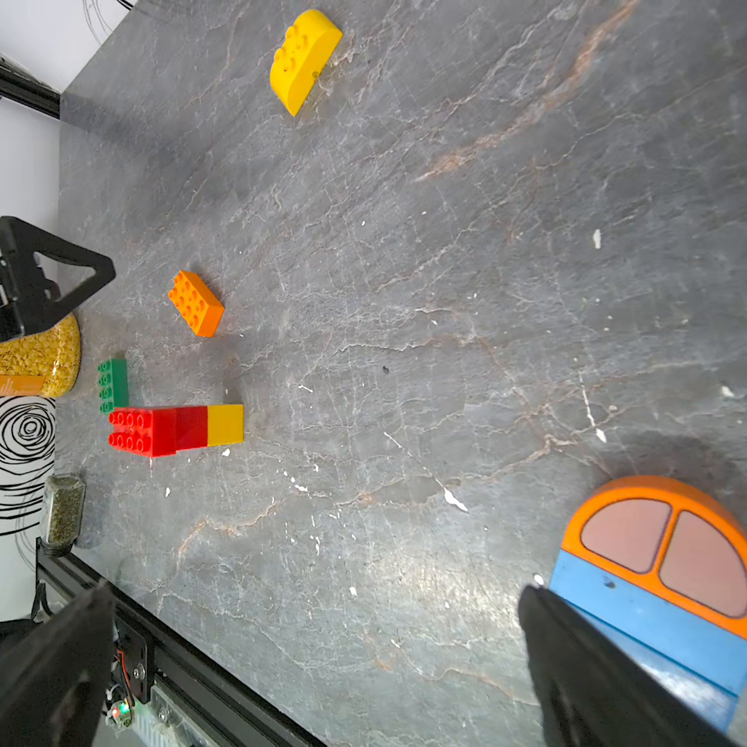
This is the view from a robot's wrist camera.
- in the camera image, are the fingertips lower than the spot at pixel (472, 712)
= no
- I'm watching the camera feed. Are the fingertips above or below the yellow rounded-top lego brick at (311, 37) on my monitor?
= below
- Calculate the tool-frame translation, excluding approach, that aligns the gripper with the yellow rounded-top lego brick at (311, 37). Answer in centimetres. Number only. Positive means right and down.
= [-1, -16]
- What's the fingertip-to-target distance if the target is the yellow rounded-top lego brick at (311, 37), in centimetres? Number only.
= 35
